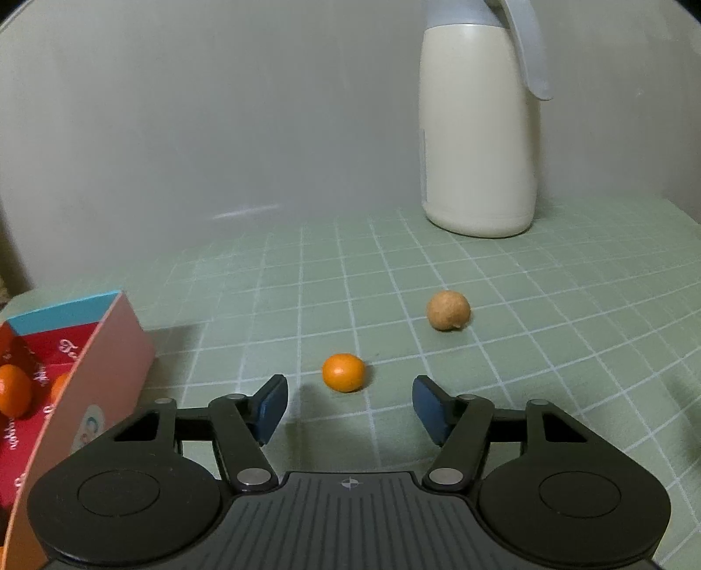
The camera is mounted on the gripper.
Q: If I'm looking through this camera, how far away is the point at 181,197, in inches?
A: about 15.3 inches
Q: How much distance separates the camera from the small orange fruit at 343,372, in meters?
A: about 0.170 meters
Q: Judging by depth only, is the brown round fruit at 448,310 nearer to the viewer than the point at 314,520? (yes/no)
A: no
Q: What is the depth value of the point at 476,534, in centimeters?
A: about 4.3 centimeters
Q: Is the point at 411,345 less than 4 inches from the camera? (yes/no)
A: no
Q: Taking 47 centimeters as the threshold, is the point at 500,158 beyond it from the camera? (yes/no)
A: no
